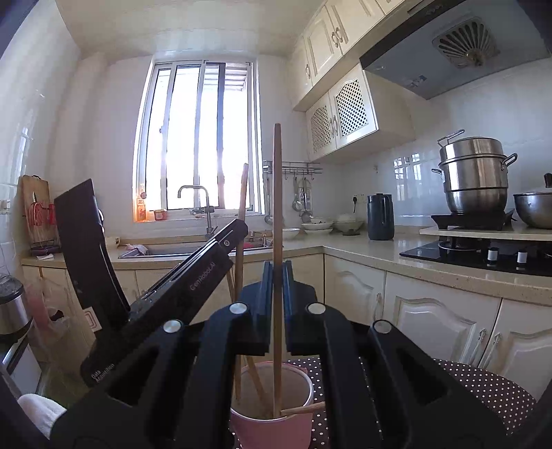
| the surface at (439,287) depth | 0.40 m |
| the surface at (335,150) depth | 1.29 m |
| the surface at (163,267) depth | 0.76 m |
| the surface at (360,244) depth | 0.95 m |
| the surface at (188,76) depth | 1.44 m |
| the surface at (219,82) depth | 1.50 m |
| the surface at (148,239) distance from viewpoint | 1.22 m |
